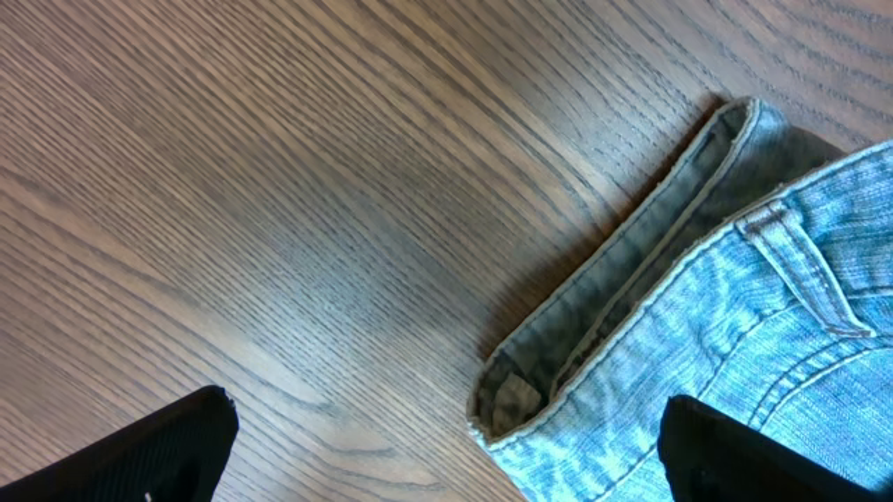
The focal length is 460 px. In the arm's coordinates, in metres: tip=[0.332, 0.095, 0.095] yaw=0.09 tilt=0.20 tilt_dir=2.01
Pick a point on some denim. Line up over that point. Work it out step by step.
Denim: at (723, 307)
Going straight down, the gripper lands at: (462, 267)
Offset right in the picture ~ 0.086 m
Offset up in the picture ~ 0.003 m
Picture right, in the arm's axes = (cos(yaw), sin(yaw)) = (cos(0.09), sin(0.09)) = (0.996, 0.090)
Picture up, in the arm's axes = (-sin(yaw), cos(yaw)) = (-0.090, 0.996)
Move = offset right * picture right + offset up * picture up = 0.086 * (0.996, 0.090) + 0.003 * (-0.090, 0.996) = (0.085, 0.011) m
Goal = tip + move = (0.332, 0.095) + (0.085, 0.011) = (0.417, 0.106) m
Distance to move = sqrt(0.085**2 + 0.011**2) = 0.086 m
Already lined up (within 0.02 m)? 0.086 >= 0.02, so no
